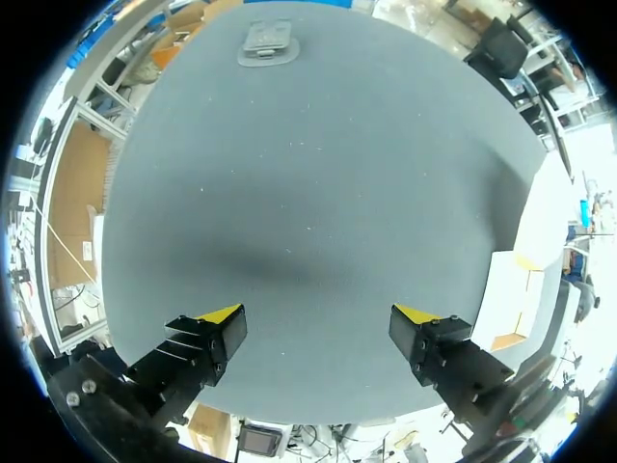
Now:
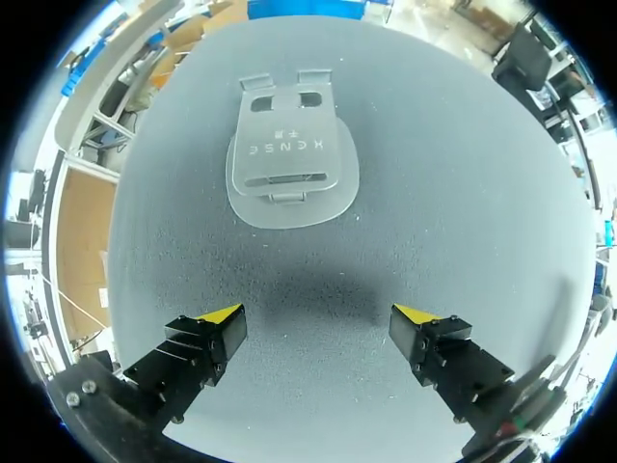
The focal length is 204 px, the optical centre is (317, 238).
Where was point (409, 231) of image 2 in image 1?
[324, 68]
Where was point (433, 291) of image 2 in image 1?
[341, 92]
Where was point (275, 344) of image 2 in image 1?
[245, 109]
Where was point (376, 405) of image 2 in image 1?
[311, 160]
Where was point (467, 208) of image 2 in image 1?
[364, 67]
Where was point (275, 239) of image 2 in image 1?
[256, 70]
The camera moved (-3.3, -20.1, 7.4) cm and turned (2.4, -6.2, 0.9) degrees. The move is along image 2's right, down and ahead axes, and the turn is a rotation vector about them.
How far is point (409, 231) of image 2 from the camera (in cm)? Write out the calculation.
In image 1: (324, 68)
Lens distortion: too large to triangulate
Depth ≈ 12.2 cm
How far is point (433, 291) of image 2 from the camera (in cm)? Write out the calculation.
In image 1: (341, 92)
Lens distortion: too large to triangulate
Depth ≈ 12.1 cm
